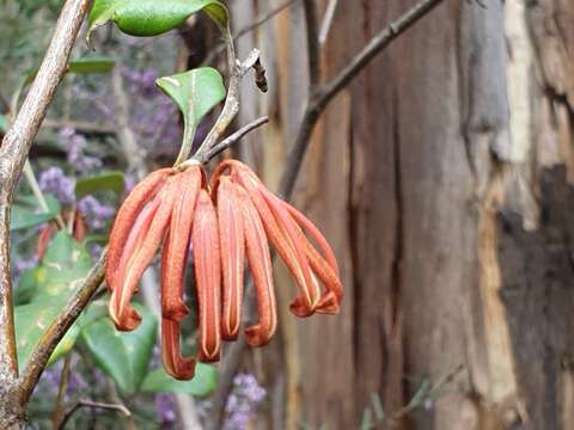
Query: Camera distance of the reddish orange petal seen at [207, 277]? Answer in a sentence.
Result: From where the picture was taken, the reddish orange petal seen at [207, 277] is about 22.0 cm away.
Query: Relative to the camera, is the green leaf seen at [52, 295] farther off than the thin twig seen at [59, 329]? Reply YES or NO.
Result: YES.
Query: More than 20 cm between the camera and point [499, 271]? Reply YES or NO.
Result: YES.
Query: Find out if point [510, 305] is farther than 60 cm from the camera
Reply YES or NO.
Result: NO.
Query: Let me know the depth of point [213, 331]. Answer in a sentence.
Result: Seen from the camera, point [213, 331] lies at a depth of 21.4 cm.
